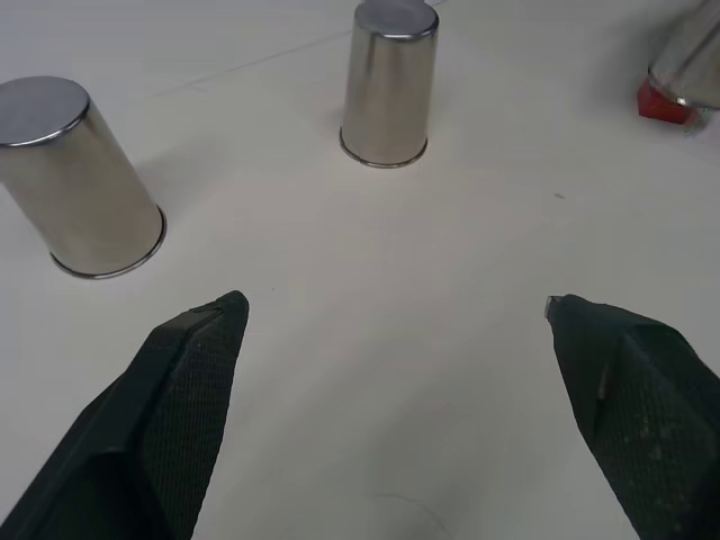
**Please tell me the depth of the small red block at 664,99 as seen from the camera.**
307 millimetres

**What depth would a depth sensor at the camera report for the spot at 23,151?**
172 millimetres

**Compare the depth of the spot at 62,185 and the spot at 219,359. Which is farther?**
the spot at 62,185

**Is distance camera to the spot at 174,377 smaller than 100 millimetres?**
yes

